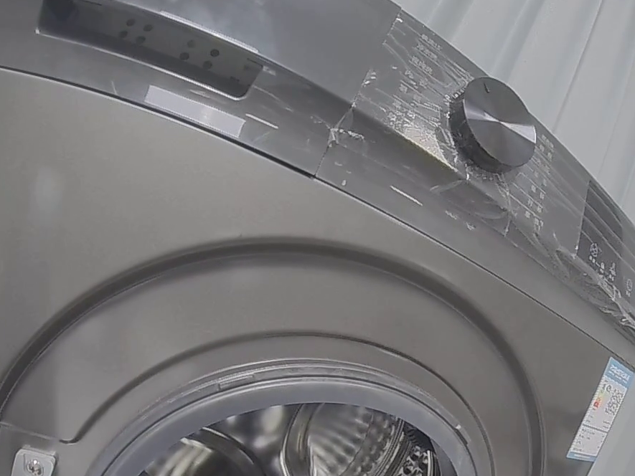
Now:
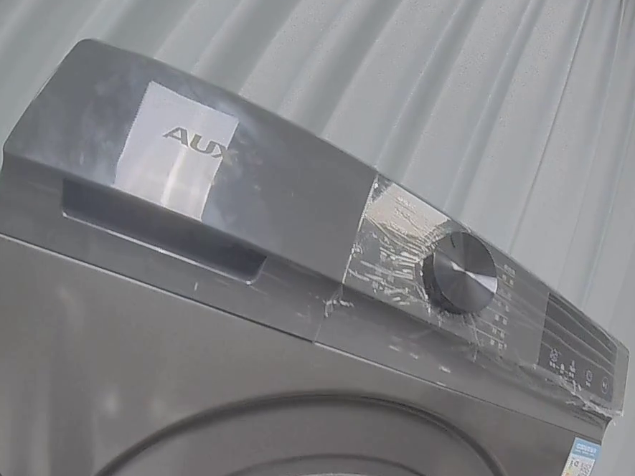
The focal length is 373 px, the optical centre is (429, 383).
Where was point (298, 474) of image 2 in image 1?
[288, 354]
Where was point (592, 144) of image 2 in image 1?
[620, 88]
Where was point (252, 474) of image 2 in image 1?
[230, 347]
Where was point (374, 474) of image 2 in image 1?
[381, 363]
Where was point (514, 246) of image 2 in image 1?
hidden
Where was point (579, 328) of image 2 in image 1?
[619, 229]
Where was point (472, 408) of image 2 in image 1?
[500, 294]
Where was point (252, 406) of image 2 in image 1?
[233, 256]
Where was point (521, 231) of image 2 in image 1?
hidden
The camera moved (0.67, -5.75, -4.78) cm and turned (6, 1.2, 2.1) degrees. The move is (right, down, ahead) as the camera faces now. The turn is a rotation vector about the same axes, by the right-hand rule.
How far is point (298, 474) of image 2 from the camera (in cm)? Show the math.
Match in image 1: (288, 354)
Lens distortion: too large to triangulate
Depth ≈ 25.2 cm
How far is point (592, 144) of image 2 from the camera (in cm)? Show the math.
Match in image 1: (620, 88)
Lens distortion: too large to triangulate
Depth ≈ 112.7 cm
